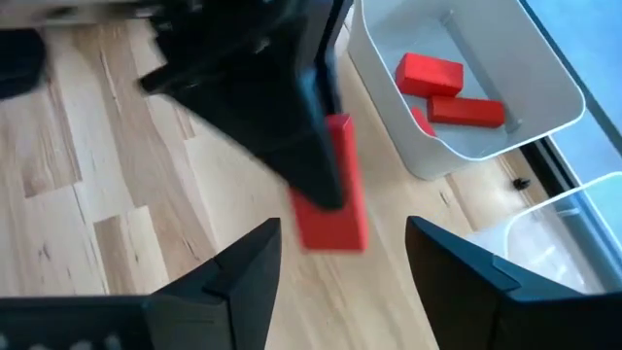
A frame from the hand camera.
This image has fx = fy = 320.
[request] Which half, top or bottom, does the white bin at column 480, row 33 occupy after the frame is given a three-quarter turn clockwise?
[reply] top
[request] If air were blown at the white bin at column 480, row 33 from the outside inward toward the photo's middle, which way would the white bin at column 480, row 33 be pushed, right or left?
[reply] left
